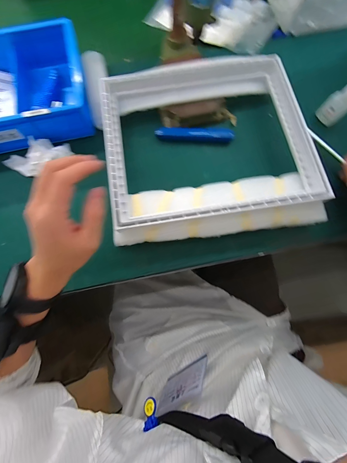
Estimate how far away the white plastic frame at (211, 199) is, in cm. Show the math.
Opposite edges: (108, 186), (321, 160)
Actual size ≈ 36.5 cm
Apparent size = sqrt((321 - 108)^2 + (186 - 160)^2) = 215 px
Focal length ≈ 230 px
Depth = focal length * actual size / apparent size = 230 * 36.5 / 215 = 39.0 cm
